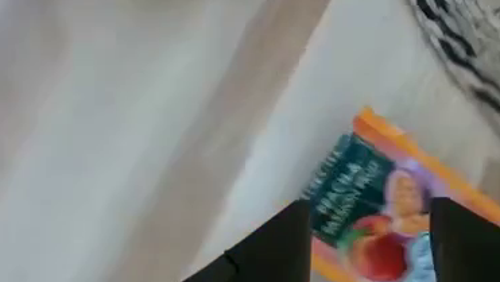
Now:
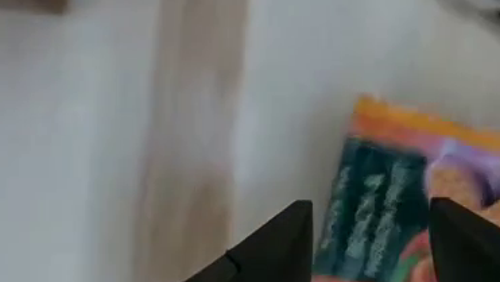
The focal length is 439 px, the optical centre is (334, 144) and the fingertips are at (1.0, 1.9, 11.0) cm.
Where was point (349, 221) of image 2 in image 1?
[326, 189]
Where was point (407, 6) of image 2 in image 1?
[420, 64]
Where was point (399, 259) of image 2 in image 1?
[350, 229]
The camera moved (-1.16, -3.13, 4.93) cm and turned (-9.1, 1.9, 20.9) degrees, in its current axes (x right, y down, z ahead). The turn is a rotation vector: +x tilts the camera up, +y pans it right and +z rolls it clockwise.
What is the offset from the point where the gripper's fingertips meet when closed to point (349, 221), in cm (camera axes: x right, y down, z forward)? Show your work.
Same point in image 1: (326, 189)
Lens distortion: small
Without the rotation = (326, 189) rotated by (9.1, -1.9, -20.9) degrees = (316, 123)
Shift in y = 123 - 221 = -98 px
Pixels from centre = 123 - 144 = -21 px
Depth = (focal length × move down - pixels from centre × move ahead) / shift = (439 × (-3.13) - (-21) × 4.93) / (-98) = (-1374.07 - (-103.53)) / (-98) = -1270.54 / (-98) = 13.0 cm
Right of the camera = (x - centre x) × depth / focal length = (349 - 334) × 13.0 / 439 = 0.4 cm
Down from the camera = (y - centre y) × depth / focal length = (221 - 144) × 13.0 / 439 = 2.3 cm
From the fingertips = (right, down, depth) - fingertips = (0.4, 2.3, 13.0) - (1.0, 1.9, 11.0) = (-0.6, 0.4, 2.0) cm
Between the fingers? no
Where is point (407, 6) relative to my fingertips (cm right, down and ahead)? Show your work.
Same point in image 1: (420, 64)
Lens distortion: small
Without the rotation = (420, 64) rotated by (9.1, -1.9, -20.9) degrees = (360, -33)
Shift in x = 360 - 407 = -47 px
Pixels from centre = 360 - 334 = 26 px
Depth = (focal length × move right - pixels from centre × move ahead) / shift = (439 × (-1.16) - 26 × 4.93) / (-47) = (-509.24 - 128.18) / (-47) = -637.42 / (-47) = 13.6 cm
Right of the camera = (x - centre x) × depth / focal length = (407 - 334) × 13.6 / 439 = 2.3 cm
Down from the camera = (y - centre y) × depth / focal length = (6 - 144) × 13.6 / 439 = -4.3 cm
From the fingertips = (right, down, depth) - fingertips = (2.3, -4.3, 13.6) - (1.0, 1.9, 11.0) = (1.3, -6.2, 2.6) cm
Between the fingers? no
